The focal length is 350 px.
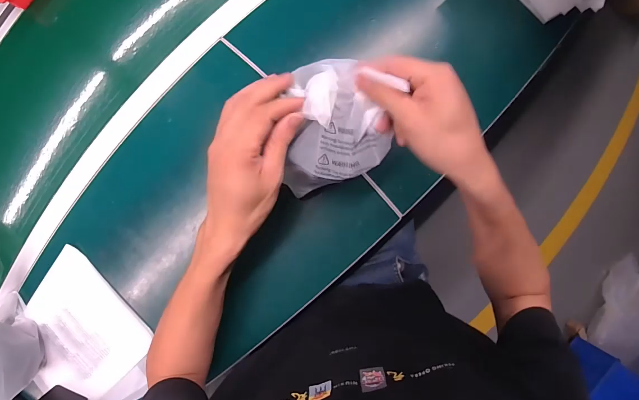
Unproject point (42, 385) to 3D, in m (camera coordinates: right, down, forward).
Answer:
(-0.518, 0.349, 0.425)

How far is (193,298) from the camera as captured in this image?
0.326 meters

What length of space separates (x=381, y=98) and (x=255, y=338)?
1.120 ft

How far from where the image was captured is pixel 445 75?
251 mm

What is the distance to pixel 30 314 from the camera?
0.431m

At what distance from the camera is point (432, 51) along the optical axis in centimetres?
54.8

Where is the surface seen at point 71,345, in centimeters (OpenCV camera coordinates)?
(-41.6, 24.3, 43.4)

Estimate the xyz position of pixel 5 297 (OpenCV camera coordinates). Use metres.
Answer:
(-0.579, 0.170, 0.421)

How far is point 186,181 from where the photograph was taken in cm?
44.6

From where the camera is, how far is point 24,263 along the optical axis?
16.93 inches

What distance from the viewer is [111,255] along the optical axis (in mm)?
437

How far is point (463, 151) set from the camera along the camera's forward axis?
0.867 ft

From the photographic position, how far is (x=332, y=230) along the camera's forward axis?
0.448 meters

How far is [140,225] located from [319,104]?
0.316 m
